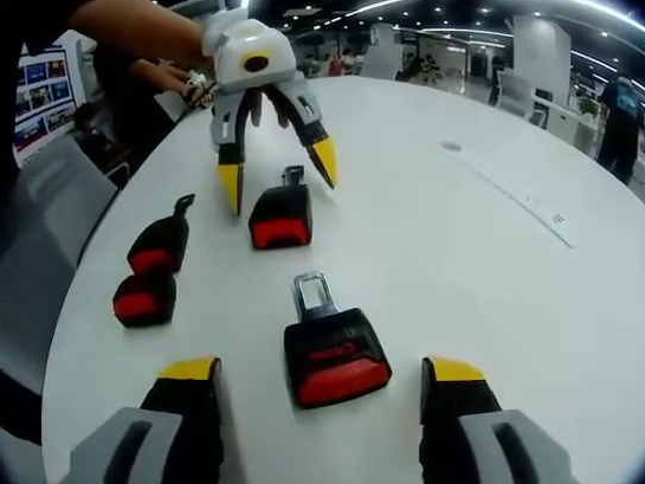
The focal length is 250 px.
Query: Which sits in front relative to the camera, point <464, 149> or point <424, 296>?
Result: point <424, 296>
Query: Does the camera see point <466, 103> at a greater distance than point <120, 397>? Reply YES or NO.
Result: YES
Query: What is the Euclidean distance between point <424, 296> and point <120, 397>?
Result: around 9.1 in
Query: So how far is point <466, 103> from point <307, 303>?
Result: around 38.4 in
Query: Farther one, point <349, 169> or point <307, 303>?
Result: point <349, 169>
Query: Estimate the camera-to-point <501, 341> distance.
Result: around 4.8 in
